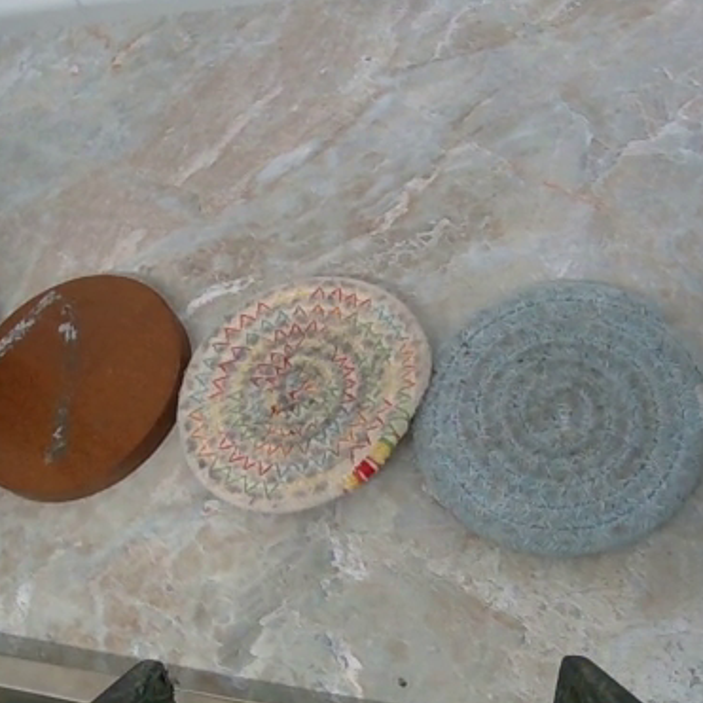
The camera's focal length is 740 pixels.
Since the multicoloured woven coaster near (302,391) won't move, the brown wooden coaster near (74,379) must go to the right in the image to meet it.
The horizontal direction the brown wooden coaster near (74,379) must move in the image to reach the grey-blue woven coaster near (561,414) is right.
